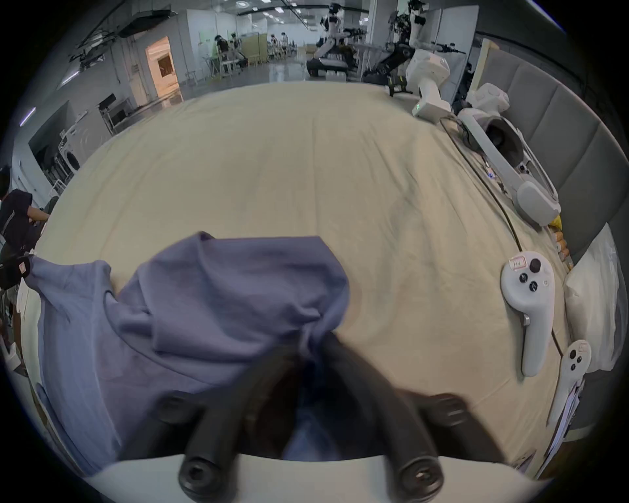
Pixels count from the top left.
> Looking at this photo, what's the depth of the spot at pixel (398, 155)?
The depth of the spot at pixel (398, 155) is 8.0 inches.
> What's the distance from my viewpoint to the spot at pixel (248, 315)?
The camera sees the spot at pixel (248, 315) at a depth of 4.0 inches.
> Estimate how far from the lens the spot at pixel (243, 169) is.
The distance from the camera to the spot at pixel (243, 169) is 7.0 inches.
